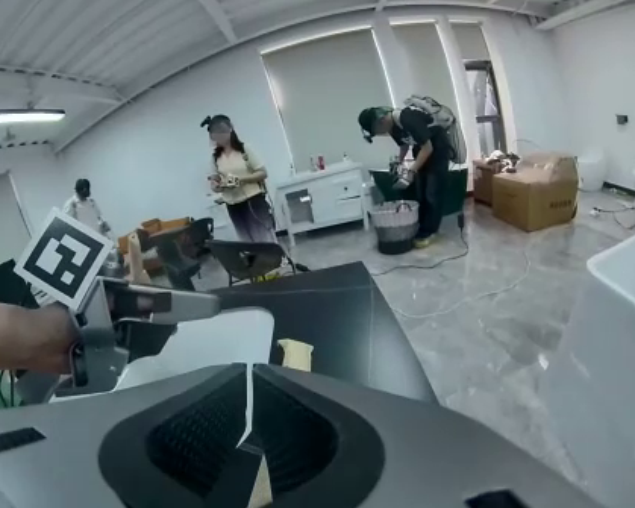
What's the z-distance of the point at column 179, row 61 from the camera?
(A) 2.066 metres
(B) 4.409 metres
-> (A) 2.066 metres
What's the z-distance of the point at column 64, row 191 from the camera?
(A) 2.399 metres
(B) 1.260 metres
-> (A) 2.399 metres
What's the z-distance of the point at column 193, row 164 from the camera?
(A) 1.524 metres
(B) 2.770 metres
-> (B) 2.770 metres
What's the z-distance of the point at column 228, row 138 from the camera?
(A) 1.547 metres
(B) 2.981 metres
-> (A) 1.547 metres
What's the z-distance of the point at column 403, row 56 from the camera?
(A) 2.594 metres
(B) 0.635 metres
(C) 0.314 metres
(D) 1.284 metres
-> (A) 2.594 metres
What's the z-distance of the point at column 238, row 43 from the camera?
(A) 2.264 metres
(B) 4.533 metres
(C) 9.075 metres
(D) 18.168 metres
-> (A) 2.264 metres
